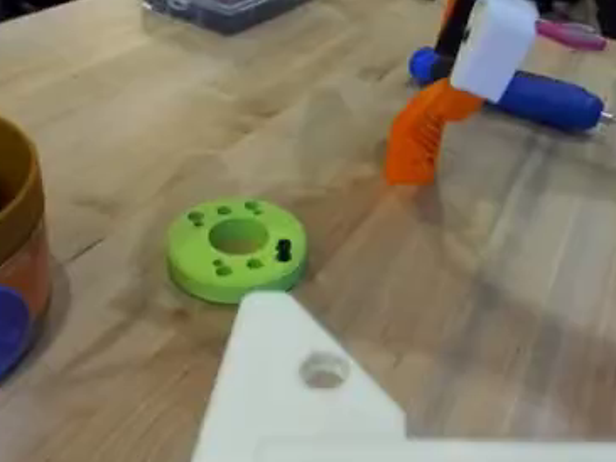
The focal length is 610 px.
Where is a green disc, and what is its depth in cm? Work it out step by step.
Position in the image: (235, 238)
Edges: (167, 250), (306, 250)
Size in the image = 306 − 167 = 139 px
Real size ≈ 8.4 cm
Distance from the camera = focal length × real size / size in the image = 610 × 8.4 / 139 = 36.9 cm
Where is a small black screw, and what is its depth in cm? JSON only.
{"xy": [284, 243], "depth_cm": 38.3}
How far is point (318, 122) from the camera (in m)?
0.569
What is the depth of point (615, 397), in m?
0.364
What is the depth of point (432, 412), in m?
0.335
